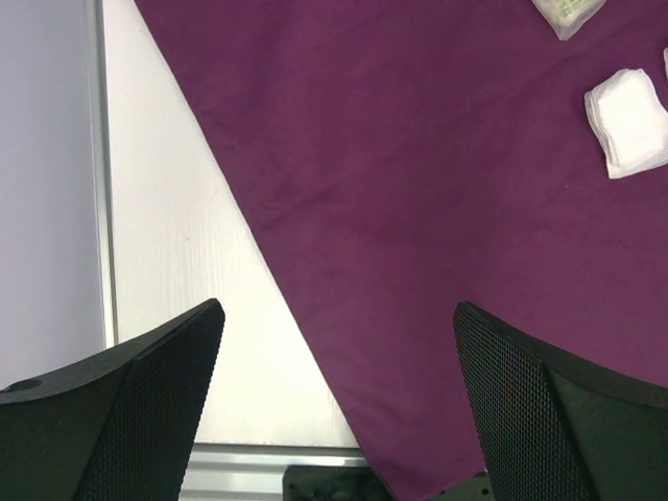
The purple cloth at (x=418, y=209) — how far ahead of the fingertips along the approach axis? Tell me briefly. About 18.5 centimeters along the axis.
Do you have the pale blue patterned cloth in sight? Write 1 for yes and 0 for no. 0
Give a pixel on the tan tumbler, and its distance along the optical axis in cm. No tan tumbler in view, so I can't say.
